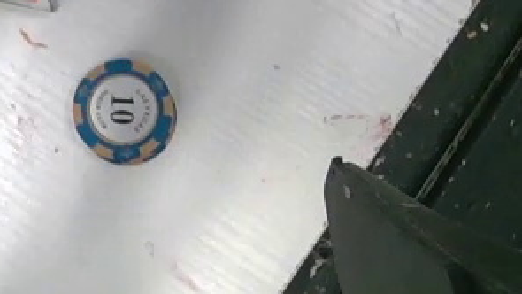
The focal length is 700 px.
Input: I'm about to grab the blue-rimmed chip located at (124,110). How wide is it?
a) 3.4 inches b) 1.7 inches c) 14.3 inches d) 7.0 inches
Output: b
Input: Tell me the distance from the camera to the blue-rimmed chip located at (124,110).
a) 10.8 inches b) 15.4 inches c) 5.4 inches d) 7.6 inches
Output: a
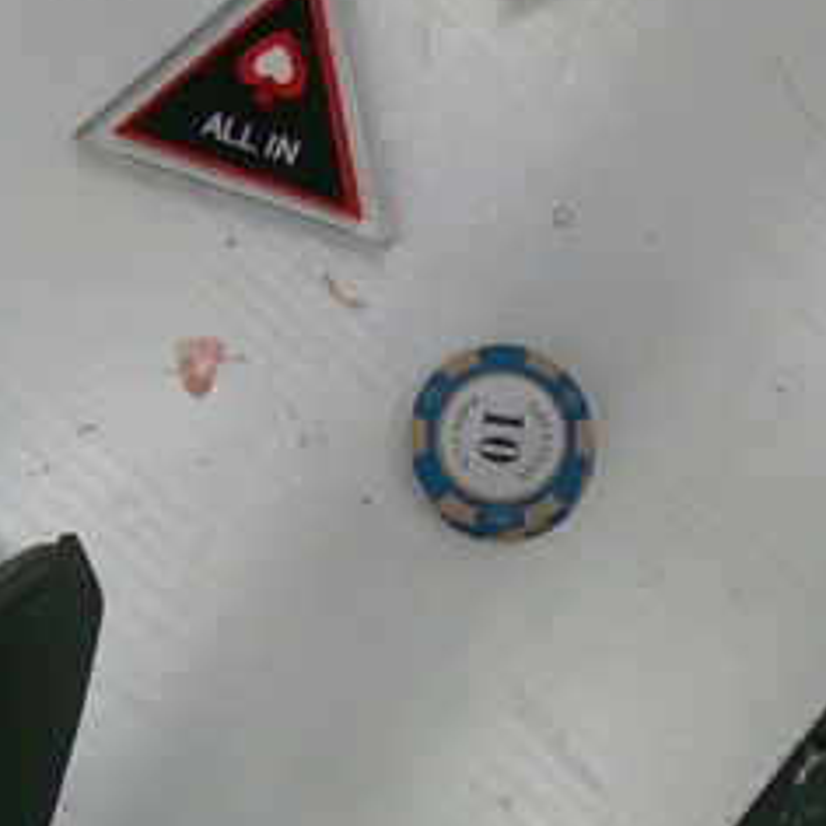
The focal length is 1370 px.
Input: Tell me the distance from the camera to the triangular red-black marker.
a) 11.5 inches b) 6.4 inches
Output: a
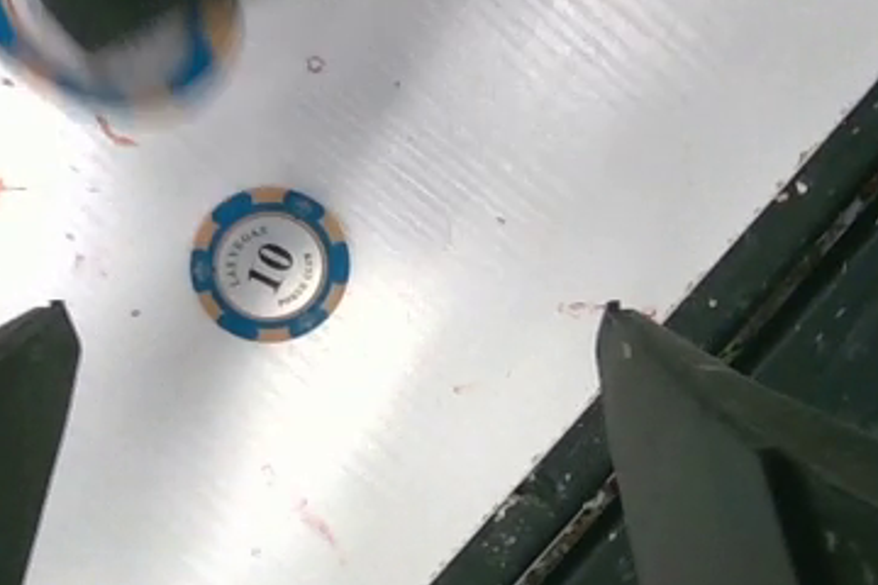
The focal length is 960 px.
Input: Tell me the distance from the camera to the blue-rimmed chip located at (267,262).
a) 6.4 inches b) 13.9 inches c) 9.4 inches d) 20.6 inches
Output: c
